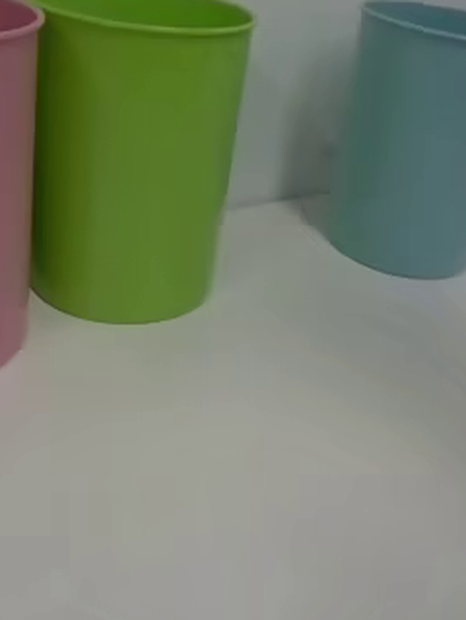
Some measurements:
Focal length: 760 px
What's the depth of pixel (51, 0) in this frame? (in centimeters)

around 51.8 centimeters

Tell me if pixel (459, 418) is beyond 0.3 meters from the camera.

yes

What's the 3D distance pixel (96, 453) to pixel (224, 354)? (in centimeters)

around 13.1 centimeters

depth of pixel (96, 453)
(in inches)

around 17.2 inches

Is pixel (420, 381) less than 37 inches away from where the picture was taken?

yes

